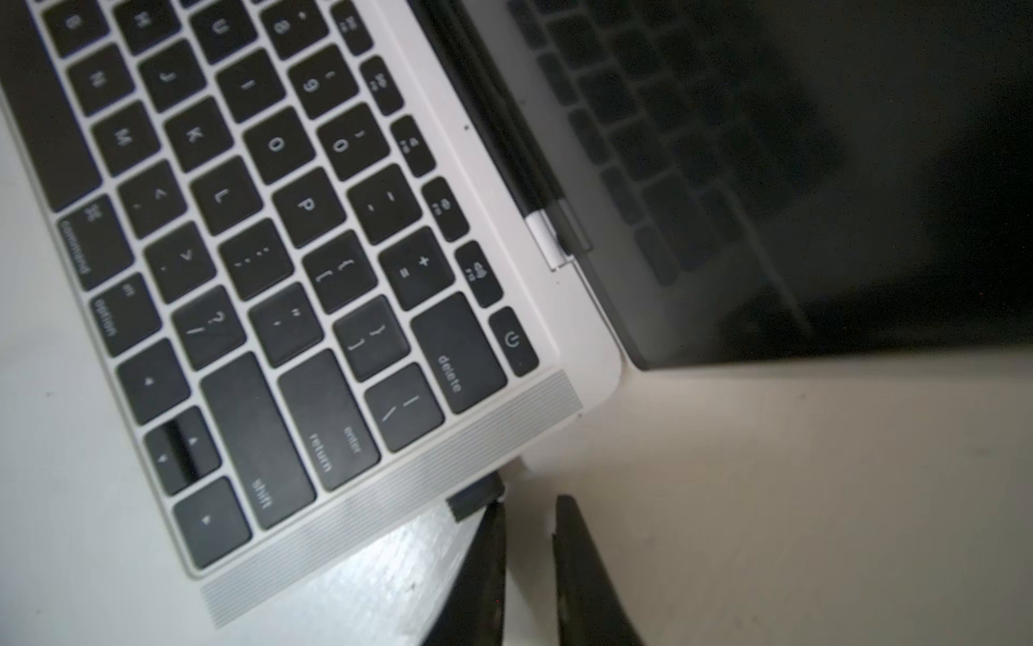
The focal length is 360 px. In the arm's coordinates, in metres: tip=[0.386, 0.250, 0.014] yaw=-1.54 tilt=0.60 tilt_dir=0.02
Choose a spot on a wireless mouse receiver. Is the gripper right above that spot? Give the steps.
Wireless mouse receiver: at (475, 494)
Going straight down, the gripper lands at: (520, 524)
Gap right in the image ~ -0.012 m
Gap up in the image ~ 0.008 m
Image right, in the arm's axes = (cos(yaw), sin(yaw)) = (cos(-1.54), sin(-1.54)) = (0.031, -1.000)
Image up, in the arm's axes = (-sin(yaw), cos(yaw)) = (1.000, 0.031)
Move = gap right * image right + gap up * image up = -0.012 * (0.031, -1.000) + 0.008 * (1.000, 0.031) = (0.008, 0.012) m
Goal = tip + move = (0.386, 0.250) + (0.008, 0.012) = (0.394, 0.262) m
Distance to move = sqrt(0.008**2 + 0.012**2) = 0.014 m
Lined up (within 0.02 m)? 0.014 < 0.02, so yes
